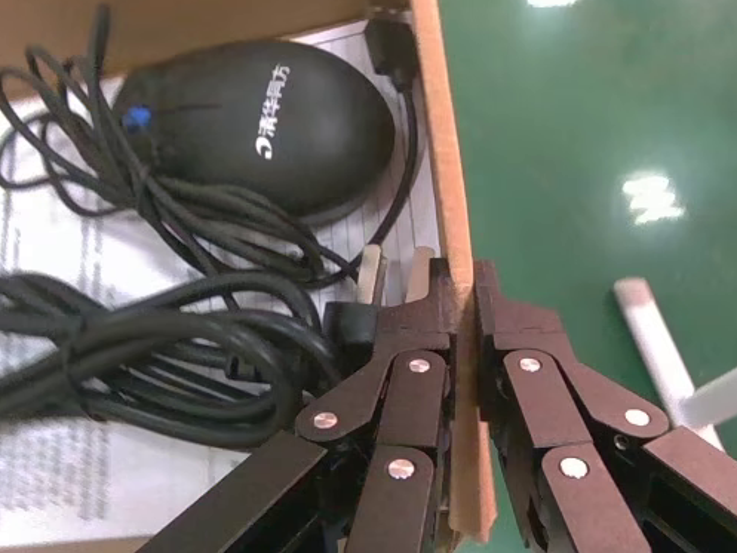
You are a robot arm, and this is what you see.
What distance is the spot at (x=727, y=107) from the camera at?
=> 42.9 cm
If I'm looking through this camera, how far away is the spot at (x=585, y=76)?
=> 43.1 cm
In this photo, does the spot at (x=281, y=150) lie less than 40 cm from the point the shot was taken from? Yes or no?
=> yes
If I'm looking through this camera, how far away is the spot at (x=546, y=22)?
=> 44.6 cm
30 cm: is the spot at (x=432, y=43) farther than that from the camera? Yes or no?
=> no
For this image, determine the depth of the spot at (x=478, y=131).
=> 40.9 cm
